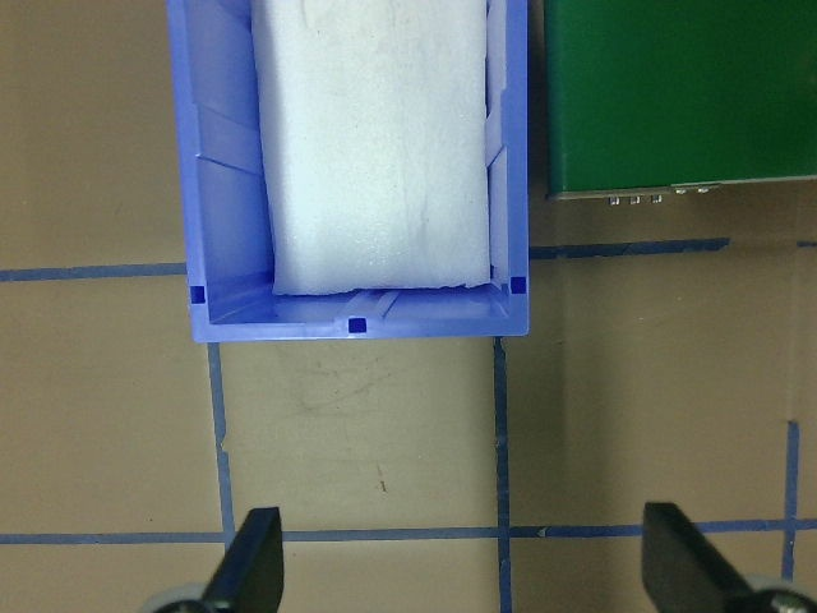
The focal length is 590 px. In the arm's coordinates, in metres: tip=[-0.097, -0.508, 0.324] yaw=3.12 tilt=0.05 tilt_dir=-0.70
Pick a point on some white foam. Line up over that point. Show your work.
White foam: at (373, 83)
Spot straight below the gripper: (445, 345)
Error right in the picture: about -0.051 m
Error up in the picture: about 0.200 m
Picture right, in the arm's axes = (cos(yaw), sin(yaw)) = (cos(3.12), sin(3.12)) = (-1.000, 0.022)
Picture up, in the arm's axes = (-sin(yaw), cos(yaw)) = (-0.022, -1.000)
Move = error right * picture right + error up * picture up = -0.051 * (-1.000, 0.022) + 0.200 * (-0.022, -1.000) = (0.047, -0.201) m
Goal = tip + move = (-0.097, -0.508) + (0.047, -0.201) = (-0.050, -0.709) m
Length of the move = sqrt(0.047^2 + (-0.201)^2) = 0.206 m
Lined up before moving (within 0.02 m)? 0.206 >= 0.02, so no
